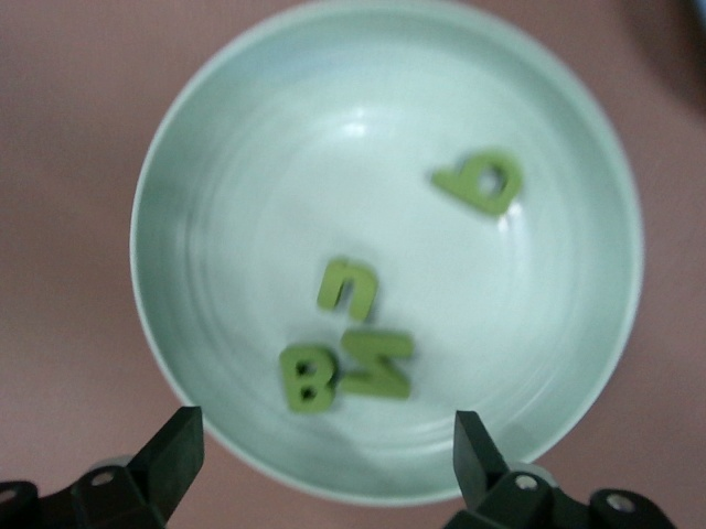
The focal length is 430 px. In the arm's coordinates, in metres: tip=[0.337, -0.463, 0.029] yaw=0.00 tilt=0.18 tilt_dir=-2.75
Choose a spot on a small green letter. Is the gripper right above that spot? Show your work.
Small green letter: at (307, 366)
Going straight down, the gripper lands at: (344, 397)
Gap right in the image: about -0.017 m
Gap up in the image: about 0.014 m
Image right, in the arm's axes = (cos(yaw), sin(yaw)) = (cos(0.00), sin(0.00)) = (1.000, 0.000)
Image up, in the arm's axes = (-sin(yaw), cos(yaw)) = (0.000, 1.000)
Move = gap right * image right + gap up * image up = -0.017 * (1.000, 0.000) + 0.014 * (0.000, 1.000) = (-0.017, 0.014) m
New position = tip + move = (0.337, -0.463) + (-0.017, 0.014) = (0.320, -0.449) m
Length of the move = sqrt((-0.017)^2 + 0.014^2) = 0.022 m
Lined up (within 0.02 m)? 0.022 >= 0.02, so no
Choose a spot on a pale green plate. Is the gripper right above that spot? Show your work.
Pale green plate: at (295, 154)
Going straight down, the gripper lands at: (344, 397)
Gap right in the image: about -0.018 m
Gap up in the image: about 0.106 m
Image right, in the arm's axes = (cos(yaw), sin(yaw)) = (cos(0.00), sin(0.00)) = (1.000, 0.000)
Image up, in the arm's axes = (-sin(yaw), cos(yaw)) = (0.000, 1.000)
Move = gap right * image right + gap up * image up = -0.018 * (1.000, 0.000) + 0.106 * (0.000, 1.000) = (-0.018, 0.106) m
New position = tip + move = (0.337, -0.463) + (-0.018, 0.106) = (0.319, -0.357) m
Length of the move = sqrt((-0.018)^2 + 0.106^2) = 0.108 m
Lined up (within 0.02 m)? 0.108 >= 0.02, so no
